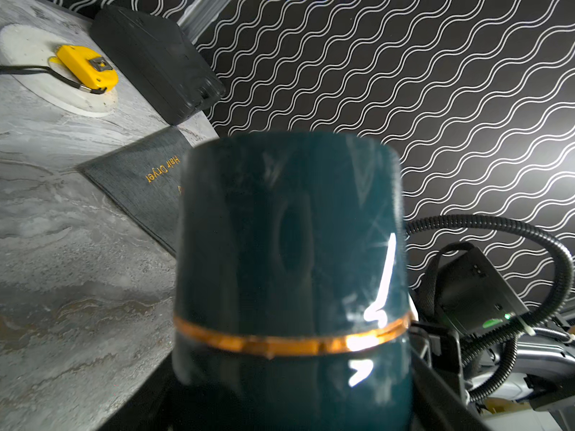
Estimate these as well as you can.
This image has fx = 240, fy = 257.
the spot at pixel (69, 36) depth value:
14.4 in
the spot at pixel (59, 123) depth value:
11.6 in
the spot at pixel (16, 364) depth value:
7.5 in
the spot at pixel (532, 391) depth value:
10.6 in
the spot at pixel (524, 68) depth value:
17.9 in
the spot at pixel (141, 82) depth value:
16.9 in
